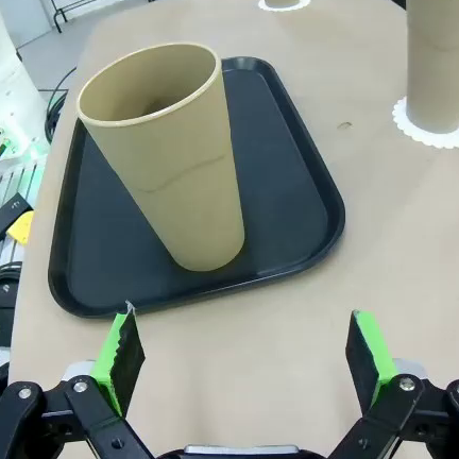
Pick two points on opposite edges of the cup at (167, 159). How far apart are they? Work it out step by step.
Physical span ≈ 7.2 cm
Edges: (113, 168), (231, 150)
Span in pixels = √((231 - 113)² + (168 - 150)²) = 119 px
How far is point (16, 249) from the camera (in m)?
0.56
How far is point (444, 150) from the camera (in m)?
0.35
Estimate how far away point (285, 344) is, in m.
0.26
